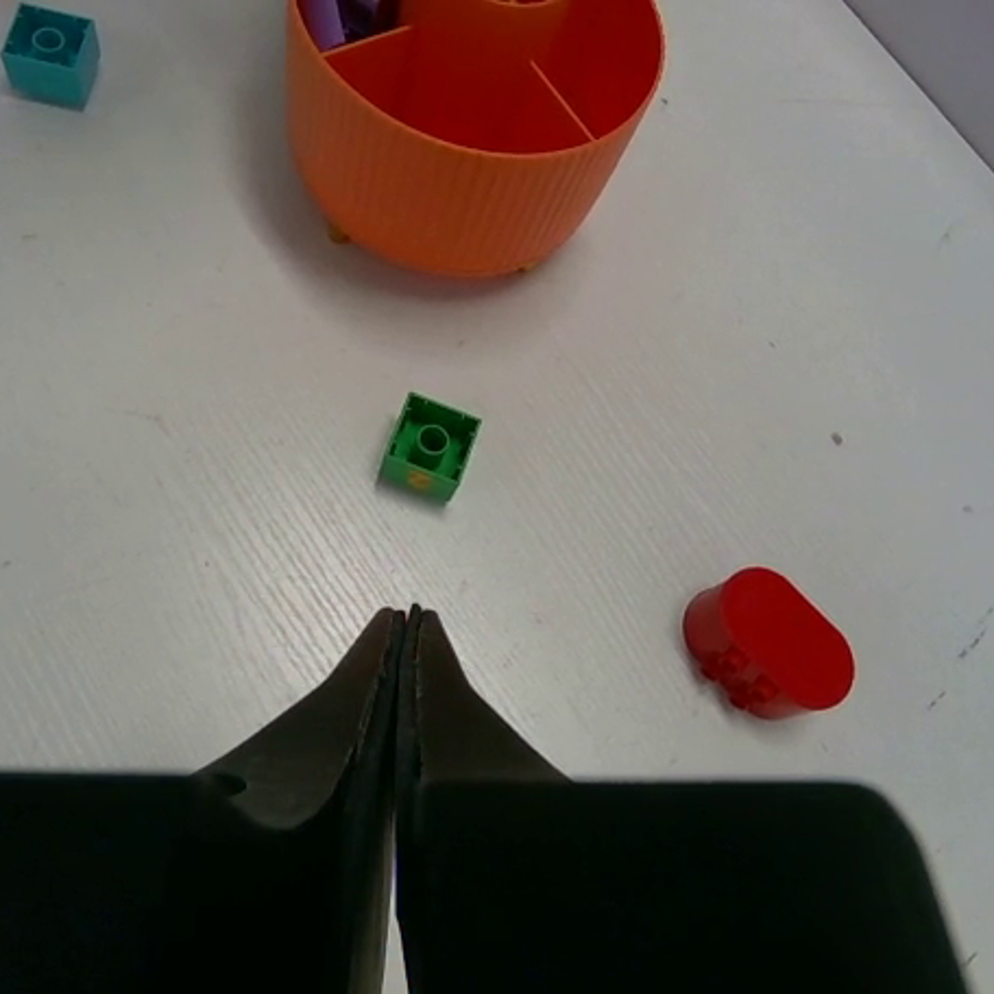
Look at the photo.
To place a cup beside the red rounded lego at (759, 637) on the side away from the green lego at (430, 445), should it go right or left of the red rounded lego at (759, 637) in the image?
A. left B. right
B
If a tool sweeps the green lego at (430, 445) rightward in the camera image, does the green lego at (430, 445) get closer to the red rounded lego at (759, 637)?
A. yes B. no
A
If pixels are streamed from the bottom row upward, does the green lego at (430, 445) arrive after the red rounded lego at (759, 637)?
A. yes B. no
A
